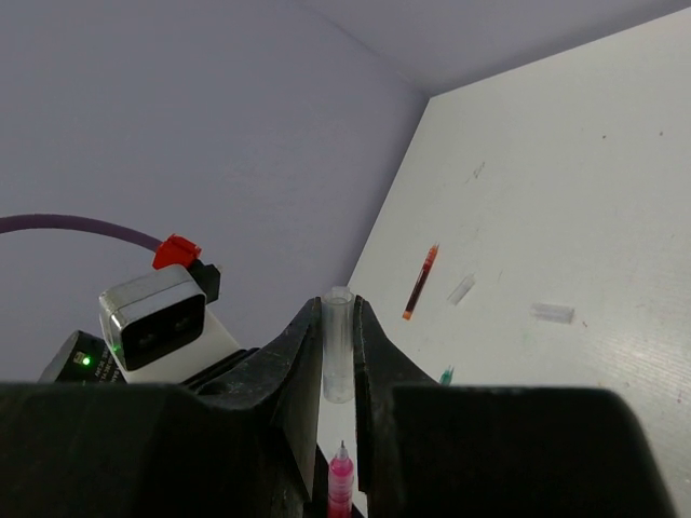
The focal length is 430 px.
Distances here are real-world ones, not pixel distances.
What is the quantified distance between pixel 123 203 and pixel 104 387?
733 mm

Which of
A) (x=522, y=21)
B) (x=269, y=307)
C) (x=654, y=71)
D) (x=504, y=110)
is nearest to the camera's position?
(x=654, y=71)

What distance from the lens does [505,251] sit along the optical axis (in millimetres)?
504

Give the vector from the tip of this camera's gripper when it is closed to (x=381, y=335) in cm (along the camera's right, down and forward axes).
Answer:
(1.3, 0.2, -3.9)

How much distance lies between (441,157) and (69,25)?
0.599 metres

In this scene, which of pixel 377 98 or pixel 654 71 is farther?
pixel 377 98

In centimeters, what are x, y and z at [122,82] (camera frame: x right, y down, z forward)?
(-35.9, -27.1, 65.3)

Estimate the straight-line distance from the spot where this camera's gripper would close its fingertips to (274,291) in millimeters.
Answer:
658

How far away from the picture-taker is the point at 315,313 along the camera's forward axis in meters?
0.129

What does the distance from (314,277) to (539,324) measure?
0.472m

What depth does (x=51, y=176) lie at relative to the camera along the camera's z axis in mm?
630

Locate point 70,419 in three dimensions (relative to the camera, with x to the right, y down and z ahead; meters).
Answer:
(-0.022, 0.013, 0.033)

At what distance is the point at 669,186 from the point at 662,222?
0.035 meters

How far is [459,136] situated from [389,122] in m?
0.191

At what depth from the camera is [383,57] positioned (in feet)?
2.645

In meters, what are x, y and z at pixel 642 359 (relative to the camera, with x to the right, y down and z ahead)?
(0.229, 0.082, 0.332)

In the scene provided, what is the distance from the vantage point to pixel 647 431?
0.311m

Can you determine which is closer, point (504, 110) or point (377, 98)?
point (504, 110)

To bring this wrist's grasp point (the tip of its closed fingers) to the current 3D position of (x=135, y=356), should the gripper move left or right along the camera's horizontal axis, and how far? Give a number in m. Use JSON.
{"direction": "left", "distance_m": 0.099}

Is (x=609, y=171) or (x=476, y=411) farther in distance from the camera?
(x=609, y=171)

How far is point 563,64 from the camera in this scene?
54.6 cm

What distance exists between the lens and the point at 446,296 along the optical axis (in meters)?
0.566

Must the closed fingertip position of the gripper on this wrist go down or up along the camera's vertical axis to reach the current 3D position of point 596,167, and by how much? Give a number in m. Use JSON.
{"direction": "up", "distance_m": 0.112}

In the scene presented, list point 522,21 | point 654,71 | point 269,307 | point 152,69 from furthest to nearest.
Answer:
point 269,307 > point 152,69 > point 522,21 > point 654,71

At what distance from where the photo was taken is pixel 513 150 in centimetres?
56.4

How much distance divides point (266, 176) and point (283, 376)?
27.97 inches

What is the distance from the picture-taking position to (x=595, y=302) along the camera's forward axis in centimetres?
38.4
